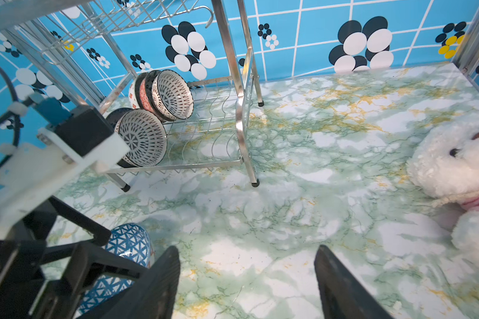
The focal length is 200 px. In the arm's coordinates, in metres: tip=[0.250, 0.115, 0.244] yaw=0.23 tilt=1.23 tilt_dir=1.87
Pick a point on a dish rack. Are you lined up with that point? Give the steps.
Dish rack: pixel (208, 143)
Spot straight below the gripper: (279, 312)
Gap right in the image ≈ -0.136 m
Gap up in the image ≈ 0.309 m
Image right, in the arm's axes = (cos(yaw), sin(yaw)) = (cos(0.23), sin(0.23)) = (0.974, 0.228)
Image up, in the arm's axes = (-sin(yaw), cos(yaw)) = (-0.228, 0.974)
Move = gap right × image right + gap up × image up = -0.136 × (0.974, 0.228) + 0.309 × (-0.228, 0.974) = (-0.203, 0.270) m
New position = tip + move = (0.250, 0.115) + (-0.203, 0.270) = (0.047, 0.385) m
Distance to move = √((-0.203)² + 0.270²) = 0.338 m
Lined up (within 0.02 m)? 0.338 ≥ 0.02, so no
